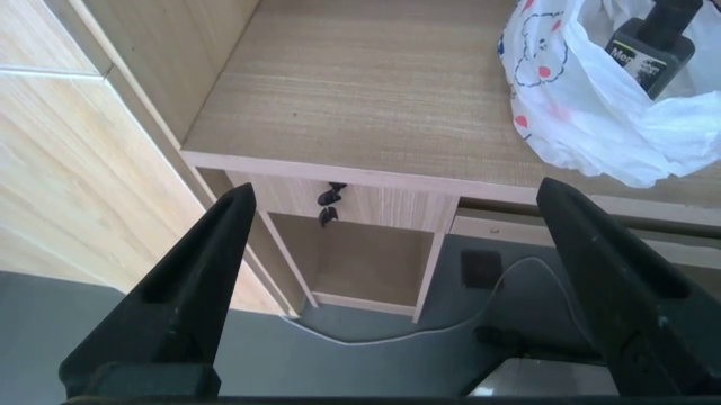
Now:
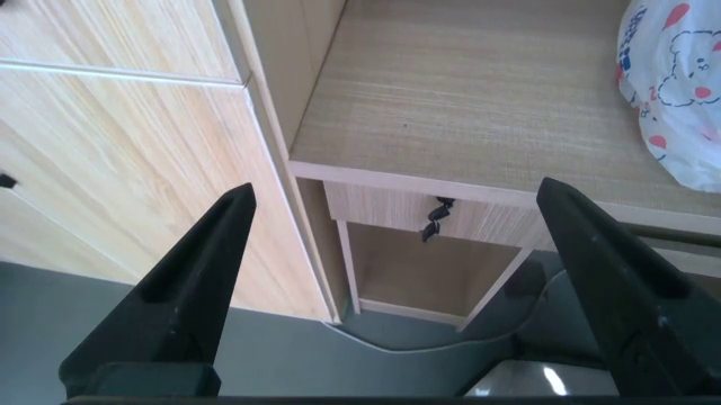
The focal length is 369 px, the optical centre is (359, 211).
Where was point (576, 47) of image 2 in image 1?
[473, 36]
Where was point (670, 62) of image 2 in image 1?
[522, 44]
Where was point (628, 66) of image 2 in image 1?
[502, 51]
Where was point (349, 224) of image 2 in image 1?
[270, 214]
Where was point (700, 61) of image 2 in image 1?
[541, 41]
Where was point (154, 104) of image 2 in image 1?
[32, 97]
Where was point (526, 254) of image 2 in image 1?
[441, 239]
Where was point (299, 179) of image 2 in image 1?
[200, 169]
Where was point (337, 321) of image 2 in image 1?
[293, 314]
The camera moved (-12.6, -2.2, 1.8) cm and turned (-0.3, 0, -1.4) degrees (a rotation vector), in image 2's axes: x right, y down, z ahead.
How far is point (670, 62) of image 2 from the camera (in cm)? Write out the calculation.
In image 1: (522, 44)
Lens distortion: small
With the camera's turn undone = (522, 44) rotated by (0.3, 0, 1.4) degrees = (526, 46)
Shift in x = 526 - 670 = -144 px
Pixels from centre = 526 - 359 = 167 px
Depth = (focal length * move right - pixels from centre * move ahead) / shift = (369 * (-12.6) - 167 * 1.8) / (-144) = (-4649.4 - 300.6) / (-144) = -4950 / (-144) = 34.4 cm
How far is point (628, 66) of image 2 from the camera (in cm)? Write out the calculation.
In image 1: (502, 51)
Lens distortion: small
With the camera's turn undone = (502, 51) rotated by (0.3, 0, 1.4) degrees = (506, 52)
Shift in x = 506 - 628 = -122 px
Pixels from centre = 506 - 359 = 147 px
Depth = (focal length * move right - pixels from centre * move ahead) / shift = (369 * (-12.6) - 147 * 1.8) / (-122) = (-4649.4 - 264.6) / (-122) = -4914 / (-122) = 40.3 cm
